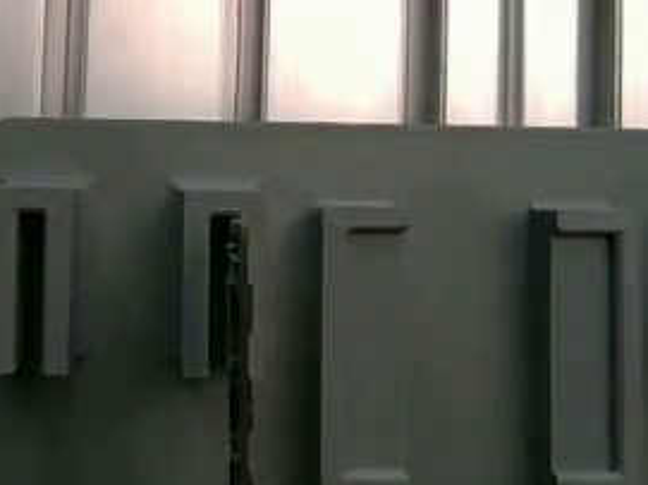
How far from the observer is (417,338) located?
209mm

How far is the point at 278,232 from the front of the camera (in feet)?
0.66

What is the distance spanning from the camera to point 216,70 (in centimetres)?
20.4

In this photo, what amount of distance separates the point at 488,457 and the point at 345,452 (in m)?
0.03

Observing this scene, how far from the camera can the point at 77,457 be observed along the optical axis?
0.20 meters

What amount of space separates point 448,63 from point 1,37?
0.323 feet

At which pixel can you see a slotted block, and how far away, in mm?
[211, 278], 189 mm

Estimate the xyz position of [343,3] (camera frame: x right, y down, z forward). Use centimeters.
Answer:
(0.4, -5.3, 20.9)

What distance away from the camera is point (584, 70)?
0.732 ft

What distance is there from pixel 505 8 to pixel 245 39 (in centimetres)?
5.9

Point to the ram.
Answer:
(235, 373)

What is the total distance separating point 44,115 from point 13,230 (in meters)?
0.04

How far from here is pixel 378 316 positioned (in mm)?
199

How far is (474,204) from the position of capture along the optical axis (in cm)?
21.0

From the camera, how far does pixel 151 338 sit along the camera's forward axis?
0.20 meters

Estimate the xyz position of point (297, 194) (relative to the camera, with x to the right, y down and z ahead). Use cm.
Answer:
(-0.6, -1.0, 20.2)
